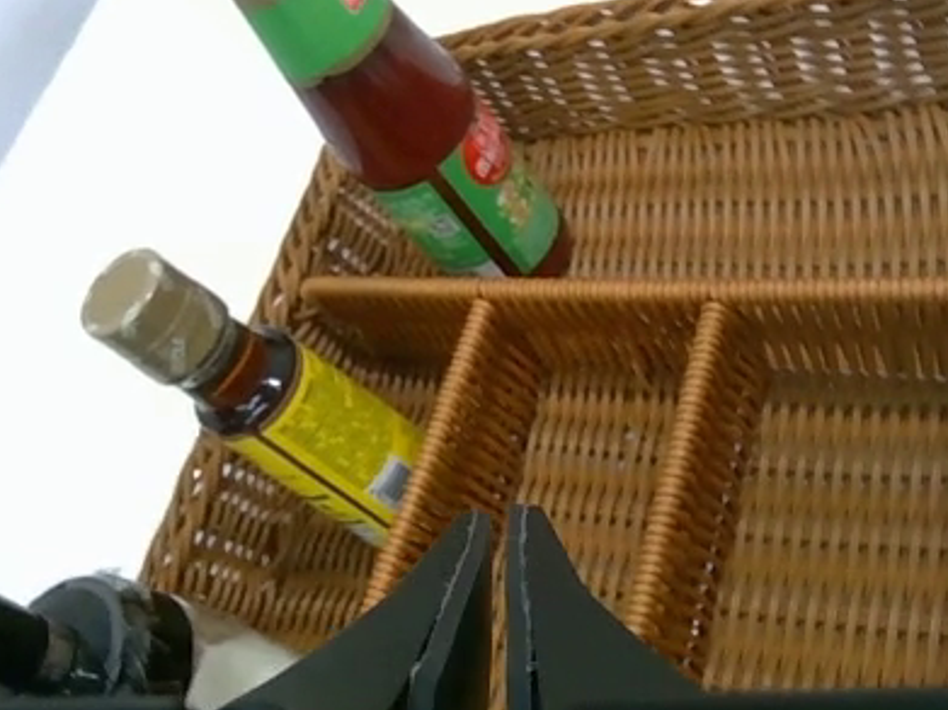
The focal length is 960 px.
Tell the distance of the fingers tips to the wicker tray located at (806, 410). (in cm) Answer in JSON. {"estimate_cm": 18.7}
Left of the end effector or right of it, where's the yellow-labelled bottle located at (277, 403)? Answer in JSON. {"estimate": "left"}
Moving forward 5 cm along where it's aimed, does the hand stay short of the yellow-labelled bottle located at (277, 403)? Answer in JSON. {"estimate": true}
